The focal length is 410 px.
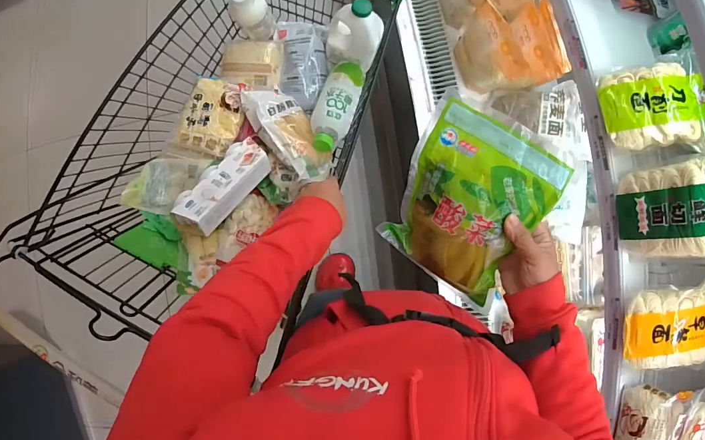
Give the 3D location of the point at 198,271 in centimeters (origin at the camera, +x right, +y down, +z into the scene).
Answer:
(-27.1, 9.1, 68.8)

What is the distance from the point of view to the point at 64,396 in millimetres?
816

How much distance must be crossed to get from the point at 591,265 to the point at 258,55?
892 mm

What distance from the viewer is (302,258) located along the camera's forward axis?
1.650 feet

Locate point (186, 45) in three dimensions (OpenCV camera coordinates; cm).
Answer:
(-32.4, -35.2, 72.3)

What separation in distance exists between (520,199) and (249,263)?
0.311 meters

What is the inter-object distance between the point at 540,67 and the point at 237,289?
76.1 centimetres

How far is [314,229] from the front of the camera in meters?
0.522

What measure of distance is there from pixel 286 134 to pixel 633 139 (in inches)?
25.69

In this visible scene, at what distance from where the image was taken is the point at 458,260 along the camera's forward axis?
0.465 metres

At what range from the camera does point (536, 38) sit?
782 mm

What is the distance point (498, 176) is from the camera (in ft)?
1.386

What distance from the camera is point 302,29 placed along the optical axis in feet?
2.861

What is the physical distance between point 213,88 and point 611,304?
90.2 cm

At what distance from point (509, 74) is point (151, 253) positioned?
80.6cm

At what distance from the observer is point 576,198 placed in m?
0.841

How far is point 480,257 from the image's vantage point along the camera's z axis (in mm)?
460

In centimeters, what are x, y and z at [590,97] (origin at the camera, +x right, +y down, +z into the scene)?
(43.6, -22.0, 63.2)
